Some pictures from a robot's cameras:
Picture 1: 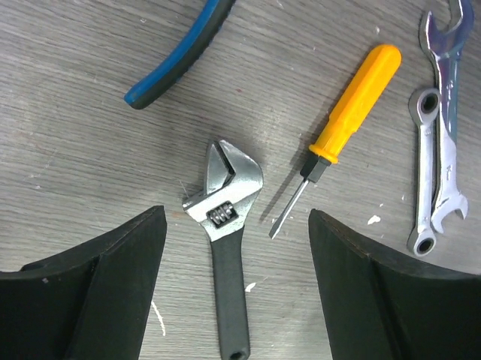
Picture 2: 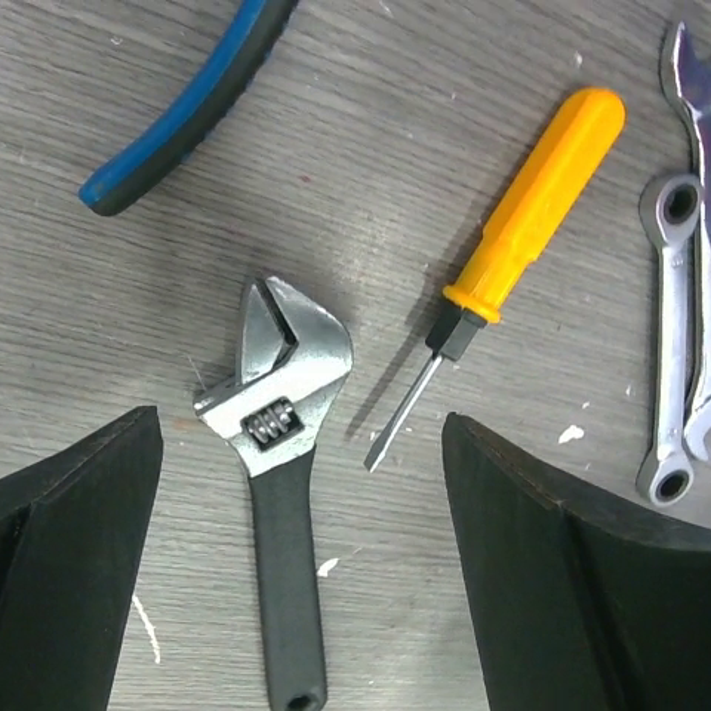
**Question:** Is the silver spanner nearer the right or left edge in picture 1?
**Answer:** Right.

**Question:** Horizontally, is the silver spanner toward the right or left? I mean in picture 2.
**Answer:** Right.

